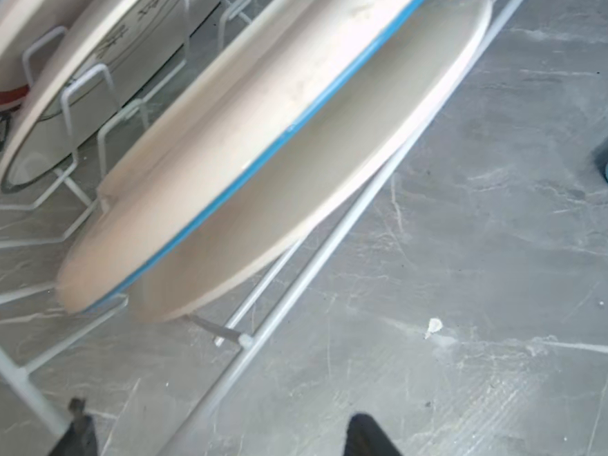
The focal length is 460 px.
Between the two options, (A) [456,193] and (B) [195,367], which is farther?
(A) [456,193]

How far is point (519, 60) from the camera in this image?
35.1cm

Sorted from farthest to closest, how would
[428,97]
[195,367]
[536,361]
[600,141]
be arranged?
[600,141], [536,361], [195,367], [428,97]

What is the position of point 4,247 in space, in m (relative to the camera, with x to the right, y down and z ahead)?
(-0.172, 0.011, 0.244)

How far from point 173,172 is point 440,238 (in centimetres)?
22.7

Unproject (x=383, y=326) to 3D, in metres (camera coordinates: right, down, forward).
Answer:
(0.042, 0.051, 0.286)

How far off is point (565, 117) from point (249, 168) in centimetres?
31.0

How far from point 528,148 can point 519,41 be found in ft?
0.26

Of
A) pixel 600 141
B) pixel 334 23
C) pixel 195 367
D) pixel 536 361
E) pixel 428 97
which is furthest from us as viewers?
pixel 600 141

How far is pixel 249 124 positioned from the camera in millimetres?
103

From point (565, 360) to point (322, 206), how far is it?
0.791 feet

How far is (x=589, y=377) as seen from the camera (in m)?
0.31

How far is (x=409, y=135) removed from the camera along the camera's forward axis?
0.424ft

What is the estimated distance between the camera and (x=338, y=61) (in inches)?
3.95

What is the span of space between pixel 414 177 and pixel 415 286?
2.54 inches

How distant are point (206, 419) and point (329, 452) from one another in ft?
0.22

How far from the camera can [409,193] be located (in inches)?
12.14

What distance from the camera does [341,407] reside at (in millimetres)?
270

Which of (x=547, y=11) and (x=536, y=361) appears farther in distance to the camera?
(x=547, y=11)

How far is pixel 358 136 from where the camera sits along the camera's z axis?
129mm

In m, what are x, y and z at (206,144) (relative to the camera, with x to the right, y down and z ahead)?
(-0.024, -0.019, 0.106)

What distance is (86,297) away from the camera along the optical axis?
126mm
